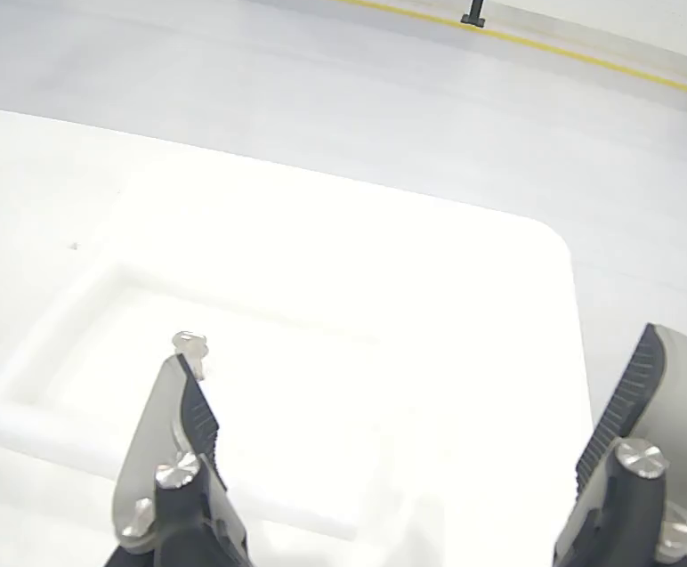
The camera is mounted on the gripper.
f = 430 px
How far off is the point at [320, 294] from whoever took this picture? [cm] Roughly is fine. around 39 centimetres
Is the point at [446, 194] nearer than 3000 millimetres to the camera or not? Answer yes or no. yes
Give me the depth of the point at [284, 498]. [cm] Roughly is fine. around 27 centimetres
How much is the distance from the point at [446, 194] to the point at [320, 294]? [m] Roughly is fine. around 1.27 metres
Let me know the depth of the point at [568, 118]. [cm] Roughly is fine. around 198 centimetres
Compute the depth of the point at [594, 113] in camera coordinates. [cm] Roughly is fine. around 204 centimetres
